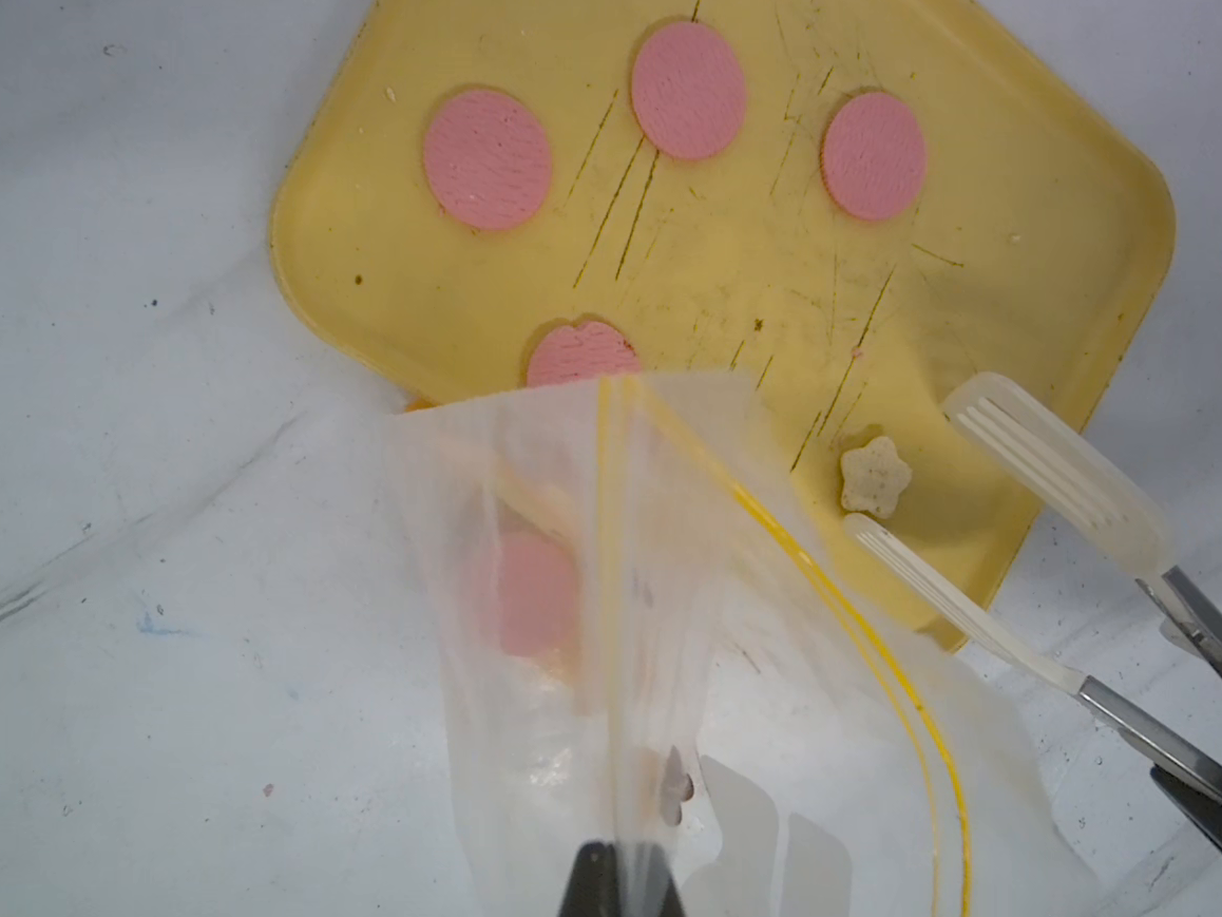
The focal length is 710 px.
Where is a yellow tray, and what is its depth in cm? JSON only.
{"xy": [987, 254], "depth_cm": 28.6}
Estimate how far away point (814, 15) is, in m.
0.258
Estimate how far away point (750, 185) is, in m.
0.261
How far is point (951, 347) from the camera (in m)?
0.288
